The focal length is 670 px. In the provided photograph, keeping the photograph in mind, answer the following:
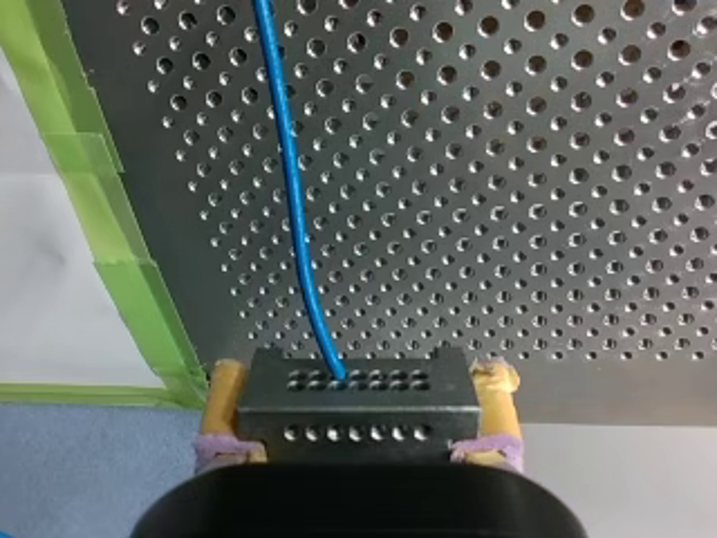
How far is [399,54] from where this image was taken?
319mm

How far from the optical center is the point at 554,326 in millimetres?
409

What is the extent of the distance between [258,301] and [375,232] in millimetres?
101

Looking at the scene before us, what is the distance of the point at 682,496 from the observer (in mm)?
501

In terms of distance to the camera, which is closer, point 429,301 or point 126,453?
point 429,301

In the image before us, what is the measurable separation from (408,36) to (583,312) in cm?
19.2

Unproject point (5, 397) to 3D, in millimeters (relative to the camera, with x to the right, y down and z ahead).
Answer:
(-301, 110, 573)

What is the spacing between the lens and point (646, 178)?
33.8 centimetres

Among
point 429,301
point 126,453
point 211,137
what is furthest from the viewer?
point 126,453

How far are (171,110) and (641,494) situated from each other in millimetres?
428

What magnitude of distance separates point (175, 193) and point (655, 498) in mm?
411

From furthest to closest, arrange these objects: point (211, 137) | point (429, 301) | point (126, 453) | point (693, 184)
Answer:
point (126, 453) → point (429, 301) → point (211, 137) → point (693, 184)

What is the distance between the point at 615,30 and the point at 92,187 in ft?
0.957

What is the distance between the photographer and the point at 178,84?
0.347 metres

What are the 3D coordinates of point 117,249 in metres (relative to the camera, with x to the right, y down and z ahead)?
(-0.153, -0.012, 0.428)

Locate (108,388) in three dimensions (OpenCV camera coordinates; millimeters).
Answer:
(-201, 96, 539)

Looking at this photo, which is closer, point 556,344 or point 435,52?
point 435,52

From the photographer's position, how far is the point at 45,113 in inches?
14.64

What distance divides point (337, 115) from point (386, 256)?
0.302 ft

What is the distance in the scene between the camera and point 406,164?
0.355 meters

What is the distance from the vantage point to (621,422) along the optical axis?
1.489 ft

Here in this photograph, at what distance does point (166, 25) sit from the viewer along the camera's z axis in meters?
0.328

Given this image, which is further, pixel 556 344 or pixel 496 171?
pixel 556 344
